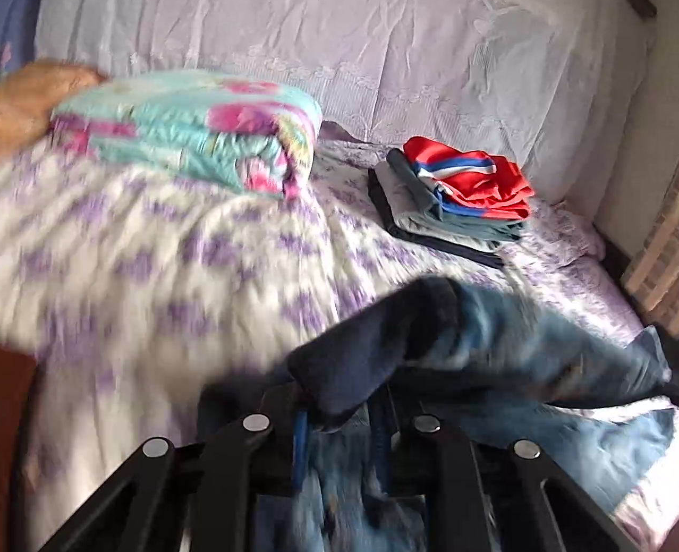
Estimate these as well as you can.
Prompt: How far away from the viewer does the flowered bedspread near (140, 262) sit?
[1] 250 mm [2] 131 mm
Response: 1

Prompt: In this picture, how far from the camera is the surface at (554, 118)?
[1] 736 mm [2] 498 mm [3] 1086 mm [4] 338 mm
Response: 1

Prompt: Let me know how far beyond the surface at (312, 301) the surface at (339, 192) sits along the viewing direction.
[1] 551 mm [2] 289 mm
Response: 2

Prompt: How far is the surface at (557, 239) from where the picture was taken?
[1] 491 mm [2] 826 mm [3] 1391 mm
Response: 2

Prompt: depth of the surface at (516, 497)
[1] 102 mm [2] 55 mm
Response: 2

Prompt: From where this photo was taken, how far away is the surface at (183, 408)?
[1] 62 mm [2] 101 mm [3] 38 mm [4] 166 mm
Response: 4

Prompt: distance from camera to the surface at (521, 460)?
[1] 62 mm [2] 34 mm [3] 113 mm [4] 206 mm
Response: 1

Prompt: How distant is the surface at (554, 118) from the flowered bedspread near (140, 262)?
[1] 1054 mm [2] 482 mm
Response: 1

